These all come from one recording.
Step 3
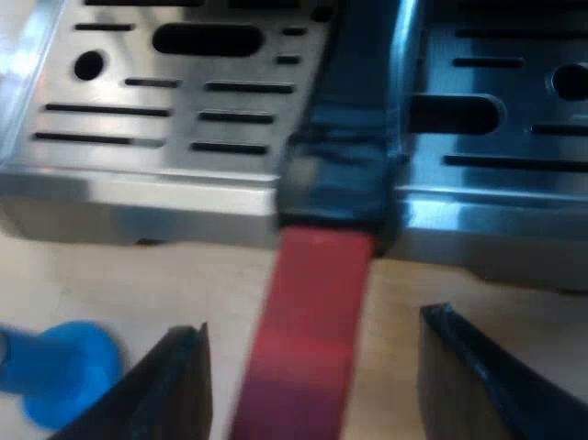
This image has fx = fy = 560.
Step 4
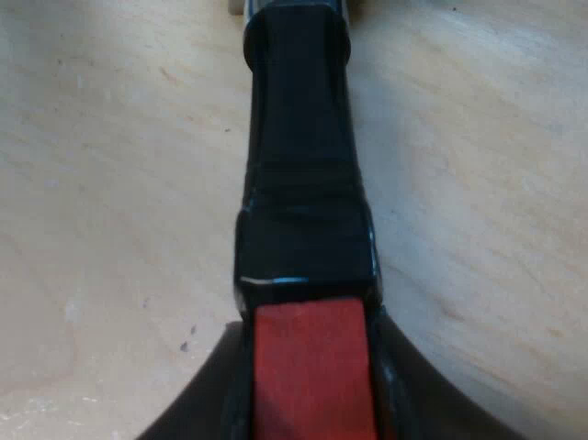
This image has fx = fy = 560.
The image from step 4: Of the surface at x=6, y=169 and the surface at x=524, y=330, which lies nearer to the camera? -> The surface at x=524, y=330 is closest.
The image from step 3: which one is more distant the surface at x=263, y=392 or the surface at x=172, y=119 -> The surface at x=172, y=119.
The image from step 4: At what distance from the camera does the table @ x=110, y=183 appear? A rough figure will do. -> Roughly 17 cm from the viewpoint.
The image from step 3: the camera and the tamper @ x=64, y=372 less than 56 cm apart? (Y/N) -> Y
